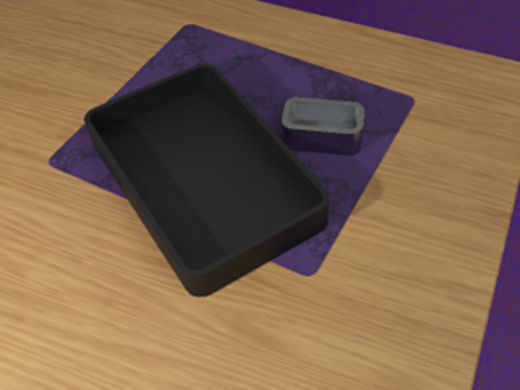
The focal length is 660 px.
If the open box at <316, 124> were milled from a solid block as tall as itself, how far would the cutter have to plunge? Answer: 31 mm
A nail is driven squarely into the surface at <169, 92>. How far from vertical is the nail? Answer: 90°
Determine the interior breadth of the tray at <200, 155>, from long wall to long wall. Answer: 162 mm
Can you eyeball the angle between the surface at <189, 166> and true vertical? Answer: 90°
